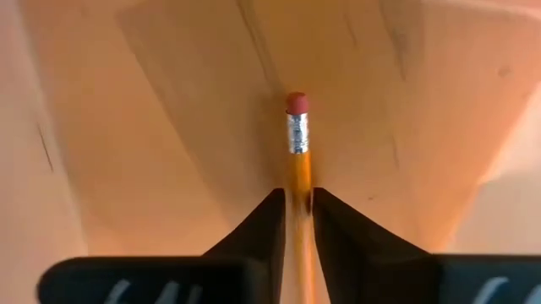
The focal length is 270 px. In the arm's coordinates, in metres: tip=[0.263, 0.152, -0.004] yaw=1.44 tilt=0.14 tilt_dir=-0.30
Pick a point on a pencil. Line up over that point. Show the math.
Pencil: pixel (297, 160)
Where the gripper would land: (301, 198)
Offset right in the image: about -0.001 m
Offset up in the image: about 0.018 m
Image right, in the arm's axes = (cos(yaw), sin(yaw)) = (cos(1.44), sin(1.44)) = (0.130, 0.991)
Image up, in the arm's axes = (-sin(yaw), cos(yaw)) = (-0.991, 0.130)
Move = offset right * image right + offset up * image up = -0.001 * (0.130, 0.991) + 0.018 * (-0.991, 0.130) = (-0.018, 0.001) m
Goal = tip + move = (0.263, 0.152) + (-0.018, 0.001) = (0.245, 0.153) m
Distance to move = sqrt((-0.018)^2 + 0.001^2) = 0.018 m
Already lined up (within 0.02 m)? 0.018 < 0.02, so yes
